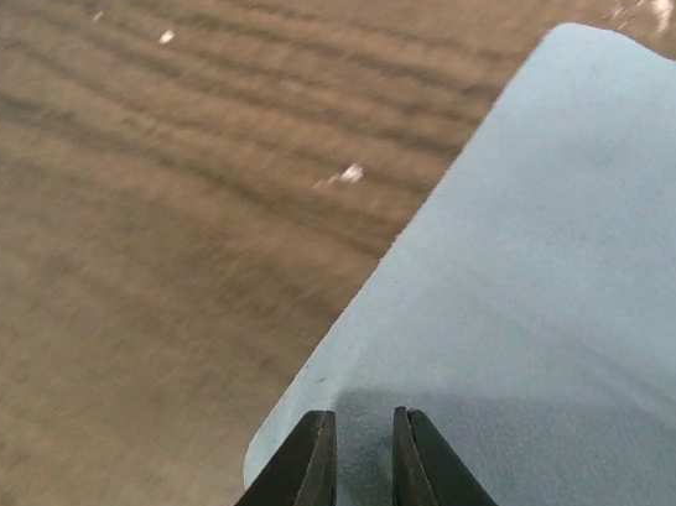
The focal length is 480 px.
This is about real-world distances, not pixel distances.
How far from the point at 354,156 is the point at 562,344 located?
63 mm

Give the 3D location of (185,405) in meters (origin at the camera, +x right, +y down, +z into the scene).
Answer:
(-0.034, 0.034, 0.107)

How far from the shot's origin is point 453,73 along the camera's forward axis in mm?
119

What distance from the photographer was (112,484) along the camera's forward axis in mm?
105

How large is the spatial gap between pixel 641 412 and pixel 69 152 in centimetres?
14.9

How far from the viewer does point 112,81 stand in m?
0.136

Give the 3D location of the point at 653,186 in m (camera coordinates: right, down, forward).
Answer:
(0.067, -0.014, 0.100)

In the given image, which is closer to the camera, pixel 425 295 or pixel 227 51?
pixel 425 295

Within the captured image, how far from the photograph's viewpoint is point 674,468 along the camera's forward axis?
8.6 centimetres

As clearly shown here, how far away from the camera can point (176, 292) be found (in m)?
0.115

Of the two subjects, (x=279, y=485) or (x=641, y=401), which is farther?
(x=641, y=401)

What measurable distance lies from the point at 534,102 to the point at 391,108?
33mm

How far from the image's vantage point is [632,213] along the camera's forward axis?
99 mm

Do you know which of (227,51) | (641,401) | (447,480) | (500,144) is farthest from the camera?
(227,51)

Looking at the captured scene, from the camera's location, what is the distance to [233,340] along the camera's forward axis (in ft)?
0.359

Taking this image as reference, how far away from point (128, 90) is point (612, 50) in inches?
4.89

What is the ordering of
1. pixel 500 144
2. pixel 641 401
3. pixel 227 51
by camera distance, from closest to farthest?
pixel 641 401 < pixel 500 144 < pixel 227 51

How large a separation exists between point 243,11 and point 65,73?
0.176 ft

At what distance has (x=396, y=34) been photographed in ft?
0.411

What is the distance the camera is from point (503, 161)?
4.28 inches

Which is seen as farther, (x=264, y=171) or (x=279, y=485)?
(x=264, y=171)

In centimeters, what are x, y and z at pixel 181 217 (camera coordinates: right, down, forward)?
(-3.9, -0.9, 12.1)
